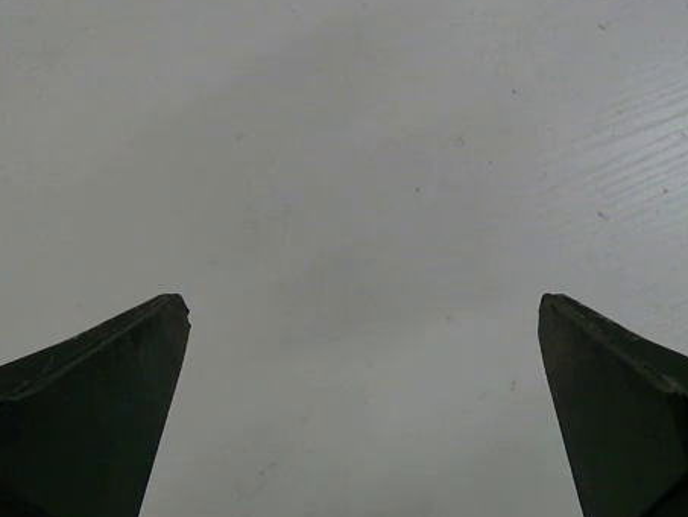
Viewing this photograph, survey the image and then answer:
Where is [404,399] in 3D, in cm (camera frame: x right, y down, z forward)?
(3.2, 7.2, 30.8)

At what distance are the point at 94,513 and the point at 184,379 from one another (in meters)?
0.259

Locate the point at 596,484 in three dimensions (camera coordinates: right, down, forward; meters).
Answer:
(0.048, 0.043, 0.111)

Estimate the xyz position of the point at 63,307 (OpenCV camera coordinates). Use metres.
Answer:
(-0.185, 0.032, 0.403)

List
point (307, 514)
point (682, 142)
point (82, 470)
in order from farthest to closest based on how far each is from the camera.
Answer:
point (307, 514) → point (682, 142) → point (82, 470)

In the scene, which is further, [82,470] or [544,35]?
[544,35]

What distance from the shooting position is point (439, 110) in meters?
0.310

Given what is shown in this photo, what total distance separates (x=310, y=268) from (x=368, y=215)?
0.044 meters

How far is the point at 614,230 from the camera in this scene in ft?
0.896

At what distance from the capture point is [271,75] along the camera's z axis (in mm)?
352

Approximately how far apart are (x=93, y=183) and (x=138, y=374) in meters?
0.308

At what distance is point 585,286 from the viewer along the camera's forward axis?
0.909 ft

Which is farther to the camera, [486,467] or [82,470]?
[486,467]

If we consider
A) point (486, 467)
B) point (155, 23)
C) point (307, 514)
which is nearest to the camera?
point (486, 467)

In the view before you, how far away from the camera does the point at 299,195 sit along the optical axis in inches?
13.33

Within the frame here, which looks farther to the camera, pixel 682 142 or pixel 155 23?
pixel 155 23

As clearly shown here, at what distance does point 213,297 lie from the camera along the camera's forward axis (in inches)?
14.05

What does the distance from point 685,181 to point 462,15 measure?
5.54 inches

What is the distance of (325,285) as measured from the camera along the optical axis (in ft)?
1.080

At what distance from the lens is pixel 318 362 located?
0.328 meters

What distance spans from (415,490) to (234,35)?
0.921 feet

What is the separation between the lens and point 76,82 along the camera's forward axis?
41.2cm

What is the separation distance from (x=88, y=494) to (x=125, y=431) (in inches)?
0.61
